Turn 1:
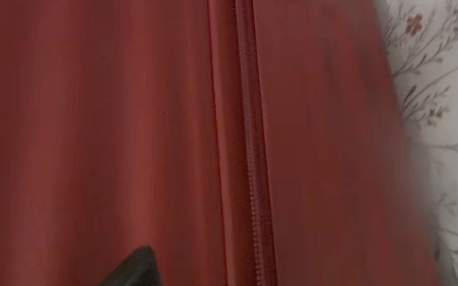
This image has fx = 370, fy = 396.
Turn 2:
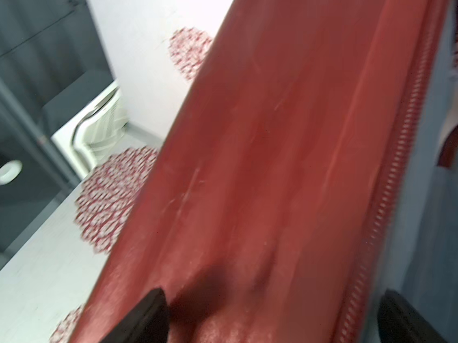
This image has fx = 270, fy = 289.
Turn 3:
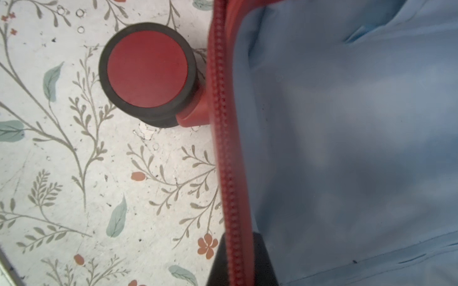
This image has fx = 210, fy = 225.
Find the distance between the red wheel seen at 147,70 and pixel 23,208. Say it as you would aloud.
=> Fourteen centimetres
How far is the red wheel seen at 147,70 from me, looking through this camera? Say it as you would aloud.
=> Twelve centimetres
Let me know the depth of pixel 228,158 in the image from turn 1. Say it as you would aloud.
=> Fifteen centimetres
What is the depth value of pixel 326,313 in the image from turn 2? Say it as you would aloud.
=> Nine centimetres
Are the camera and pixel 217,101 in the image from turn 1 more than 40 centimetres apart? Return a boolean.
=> False
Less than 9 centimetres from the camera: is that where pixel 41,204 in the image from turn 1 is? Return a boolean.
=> False
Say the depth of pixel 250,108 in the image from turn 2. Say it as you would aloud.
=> Twelve centimetres
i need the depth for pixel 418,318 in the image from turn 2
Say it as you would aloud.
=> Seven centimetres
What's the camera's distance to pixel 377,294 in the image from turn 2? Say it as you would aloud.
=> Nine centimetres
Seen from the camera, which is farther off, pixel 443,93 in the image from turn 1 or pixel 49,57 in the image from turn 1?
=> Pixel 443,93 in the image from turn 1
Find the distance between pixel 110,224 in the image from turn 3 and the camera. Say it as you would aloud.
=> Eighteen centimetres
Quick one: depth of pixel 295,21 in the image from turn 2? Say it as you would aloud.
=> Twelve centimetres
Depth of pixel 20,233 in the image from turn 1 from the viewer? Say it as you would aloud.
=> Thirteen centimetres
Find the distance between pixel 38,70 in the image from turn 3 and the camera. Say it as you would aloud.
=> Seventeen centimetres
